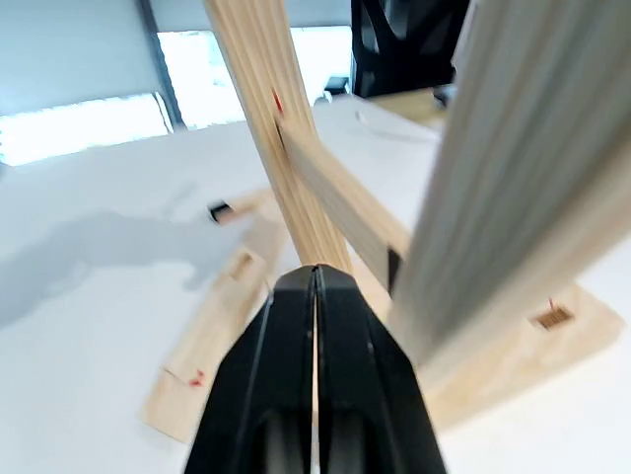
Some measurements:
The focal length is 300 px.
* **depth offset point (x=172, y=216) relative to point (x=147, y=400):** 6 inches
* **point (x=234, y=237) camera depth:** 13 inches
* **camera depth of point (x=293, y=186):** 7 inches
